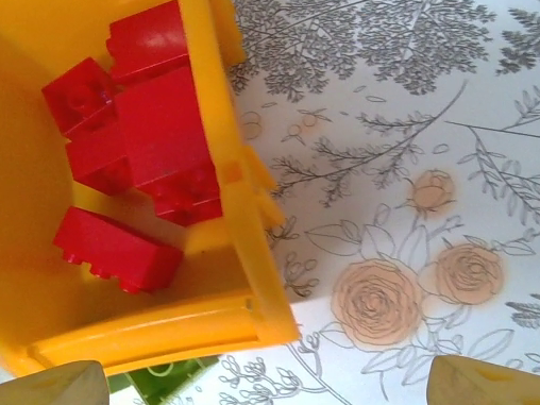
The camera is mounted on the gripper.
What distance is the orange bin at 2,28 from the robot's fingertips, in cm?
20.2 centimeters
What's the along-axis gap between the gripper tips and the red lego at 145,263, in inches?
3.2 inches
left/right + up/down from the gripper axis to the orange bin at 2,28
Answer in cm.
Left by 12.2 centimeters / up by 7.2 centimeters
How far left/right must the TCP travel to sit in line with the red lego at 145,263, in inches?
Left by 2.0 inches
